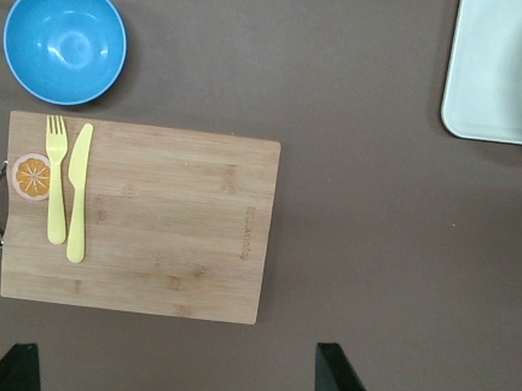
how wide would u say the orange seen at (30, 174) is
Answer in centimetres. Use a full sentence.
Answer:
Width-wise, the orange seen at (30, 174) comes in at 4.7 cm.
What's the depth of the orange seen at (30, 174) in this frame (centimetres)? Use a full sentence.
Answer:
The orange seen at (30, 174) appears at a camera distance of 56.7 cm.
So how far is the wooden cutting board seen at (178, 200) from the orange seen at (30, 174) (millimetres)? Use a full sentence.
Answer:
The direct distance between the wooden cutting board seen at (178, 200) and the orange seen at (30, 174) works out to 182 mm.
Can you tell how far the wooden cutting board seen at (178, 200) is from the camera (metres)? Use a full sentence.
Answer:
Along the camera's viewing axis, the wooden cutting board seen at (178, 200) is 0.576 m out.
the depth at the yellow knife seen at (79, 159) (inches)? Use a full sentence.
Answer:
The depth of the yellow knife seen at (79, 159) is 22.2 in.
